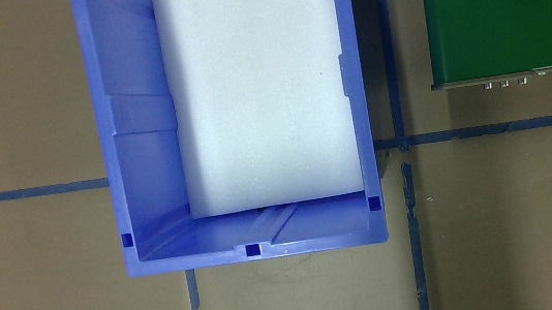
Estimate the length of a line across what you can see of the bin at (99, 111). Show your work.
Physical size ~ 20.1 cm
Opposite edges: (92, 96), (358, 56)
Size in pixels = sqrt((358 - 92)**2 + (96 - 56)**2) = 269 px
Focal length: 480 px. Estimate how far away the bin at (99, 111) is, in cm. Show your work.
Depth = focal length * physical size / size in pixels = 480 * 20.1 / 269 = 35.9 cm
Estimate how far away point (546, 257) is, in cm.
47.4
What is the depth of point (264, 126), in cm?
45.1
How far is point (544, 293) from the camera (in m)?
0.477
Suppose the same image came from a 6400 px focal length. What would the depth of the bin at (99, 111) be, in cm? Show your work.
Depth = focal length * physical size / size in pixels = 6400 * 20.1 / 269 = 478.2 cm
